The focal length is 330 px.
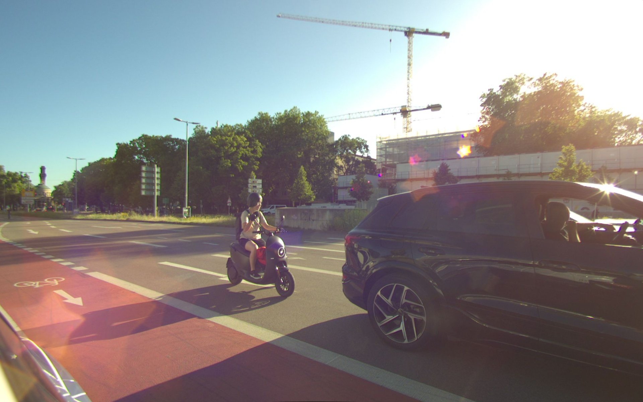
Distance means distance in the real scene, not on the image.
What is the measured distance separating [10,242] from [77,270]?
10.6m

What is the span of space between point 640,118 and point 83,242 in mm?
75174

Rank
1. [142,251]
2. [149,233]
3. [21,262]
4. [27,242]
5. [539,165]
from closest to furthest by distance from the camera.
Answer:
[21,262] → [142,251] → [27,242] → [149,233] → [539,165]

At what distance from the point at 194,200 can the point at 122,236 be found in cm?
5207

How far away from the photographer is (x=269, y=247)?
588 centimetres

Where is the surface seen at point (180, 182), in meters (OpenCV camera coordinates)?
(-24.13, -3.00, 59.16)

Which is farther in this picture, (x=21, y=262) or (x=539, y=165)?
(x=539, y=165)

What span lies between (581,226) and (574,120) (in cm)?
5411

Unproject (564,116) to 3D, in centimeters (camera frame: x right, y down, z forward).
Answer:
(3444, -1121, 4646)

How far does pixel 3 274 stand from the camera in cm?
753

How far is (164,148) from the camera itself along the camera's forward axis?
251 feet

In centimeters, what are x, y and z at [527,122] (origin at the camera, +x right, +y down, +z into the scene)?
(3065, -1091, 4842)

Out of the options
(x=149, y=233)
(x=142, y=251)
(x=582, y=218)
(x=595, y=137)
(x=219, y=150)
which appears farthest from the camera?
(x=219, y=150)

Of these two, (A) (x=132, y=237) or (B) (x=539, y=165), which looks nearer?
(A) (x=132, y=237)

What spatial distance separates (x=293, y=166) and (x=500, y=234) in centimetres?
7332

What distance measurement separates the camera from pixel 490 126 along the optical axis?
58.6m

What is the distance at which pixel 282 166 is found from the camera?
7401cm

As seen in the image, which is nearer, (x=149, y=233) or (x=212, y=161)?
(x=149, y=233)

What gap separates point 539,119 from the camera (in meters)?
48.2

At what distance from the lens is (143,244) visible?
42.9 feet

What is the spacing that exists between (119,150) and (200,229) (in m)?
72.5

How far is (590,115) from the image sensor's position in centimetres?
4542

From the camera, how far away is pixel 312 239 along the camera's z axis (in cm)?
1379
